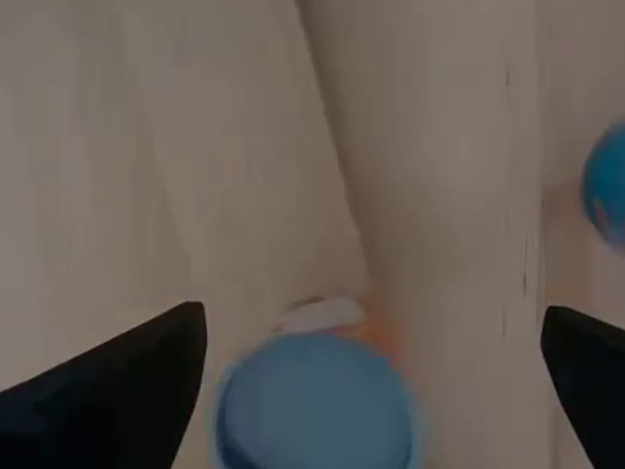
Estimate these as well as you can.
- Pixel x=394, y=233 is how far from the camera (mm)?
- Looks like 238 mm.
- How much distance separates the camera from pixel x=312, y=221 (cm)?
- Estimated at 20.2 cm.
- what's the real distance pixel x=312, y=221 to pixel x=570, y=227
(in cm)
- About 12.4 cm, straight-line.
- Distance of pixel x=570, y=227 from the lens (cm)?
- 22.8 cm or so.
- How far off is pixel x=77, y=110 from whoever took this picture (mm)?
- I'd say 215 mm.
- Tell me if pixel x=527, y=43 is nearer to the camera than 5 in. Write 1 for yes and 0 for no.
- 0
